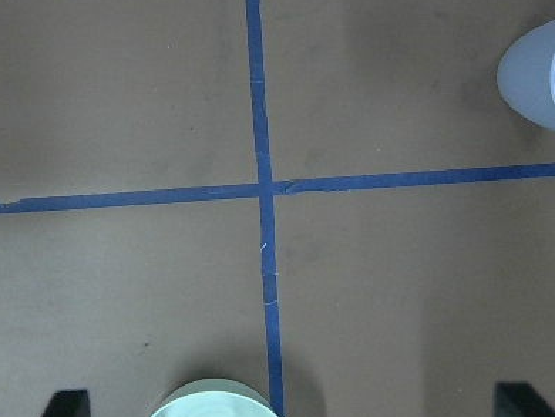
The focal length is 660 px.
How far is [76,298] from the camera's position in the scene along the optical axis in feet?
1.556

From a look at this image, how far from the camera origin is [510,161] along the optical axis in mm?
477

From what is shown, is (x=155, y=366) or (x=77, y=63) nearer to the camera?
(x=77, y=63)

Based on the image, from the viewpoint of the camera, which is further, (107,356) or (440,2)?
(107,356)

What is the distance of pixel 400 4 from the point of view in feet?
1.472

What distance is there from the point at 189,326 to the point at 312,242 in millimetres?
108

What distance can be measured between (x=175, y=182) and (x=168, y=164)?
0.014 m

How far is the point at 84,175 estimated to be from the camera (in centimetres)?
45.7

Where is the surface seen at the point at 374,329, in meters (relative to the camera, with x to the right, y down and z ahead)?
(0.071, 0.088, 0.495)

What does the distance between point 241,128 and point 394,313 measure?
0.176m

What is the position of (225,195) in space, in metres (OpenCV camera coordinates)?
(-0.037, -0.009, 0.467)

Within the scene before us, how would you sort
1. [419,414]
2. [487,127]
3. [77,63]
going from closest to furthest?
[77,63] < [487,127] < [419,414]

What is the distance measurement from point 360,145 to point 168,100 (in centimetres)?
13.9

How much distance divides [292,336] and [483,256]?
15.0 centimetres

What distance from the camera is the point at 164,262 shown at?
0.473 meters

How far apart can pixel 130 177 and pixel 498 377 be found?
0.310 meters

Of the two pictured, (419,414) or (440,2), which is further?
(419,414)

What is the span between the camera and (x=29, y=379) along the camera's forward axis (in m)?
0.484

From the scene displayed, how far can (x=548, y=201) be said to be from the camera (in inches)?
19.08

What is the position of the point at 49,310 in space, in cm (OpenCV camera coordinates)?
(-16.5, 7.4, 47.5)

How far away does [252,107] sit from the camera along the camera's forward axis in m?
0.455

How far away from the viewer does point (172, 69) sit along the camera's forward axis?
1.463ft

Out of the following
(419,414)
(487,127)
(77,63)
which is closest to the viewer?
(77,63)
